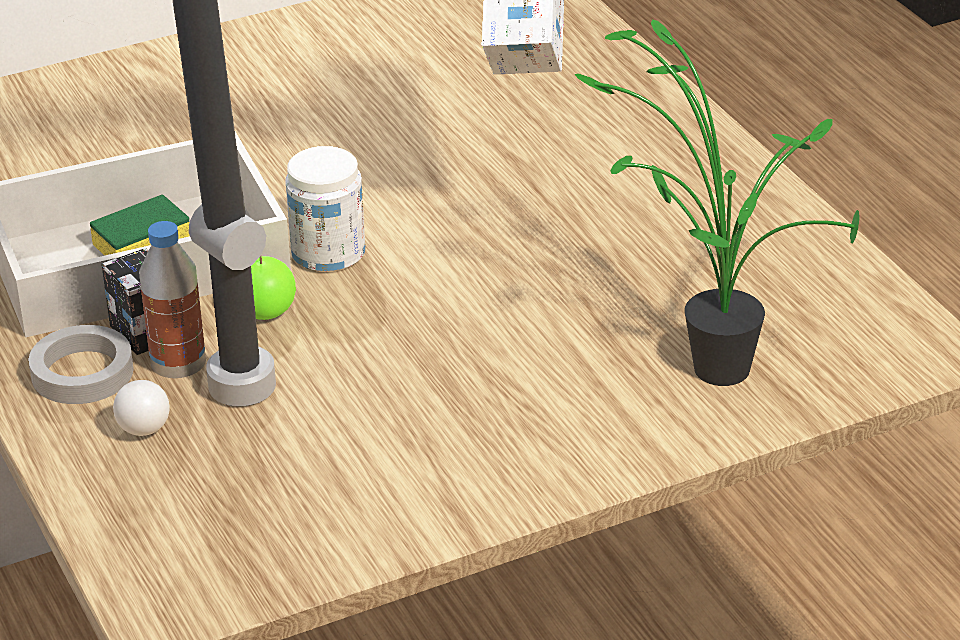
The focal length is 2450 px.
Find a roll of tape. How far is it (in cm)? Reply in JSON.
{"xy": [82, 384], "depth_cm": 252.9}
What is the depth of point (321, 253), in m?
2.704
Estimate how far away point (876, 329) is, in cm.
261.7
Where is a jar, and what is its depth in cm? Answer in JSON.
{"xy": [325, 209], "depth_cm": 267.0}
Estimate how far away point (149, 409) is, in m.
2.462
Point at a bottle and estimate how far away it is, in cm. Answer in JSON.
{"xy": [171, 305], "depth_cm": 251.9}
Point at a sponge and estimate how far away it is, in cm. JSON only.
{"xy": [135, 225], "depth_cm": 274.8}
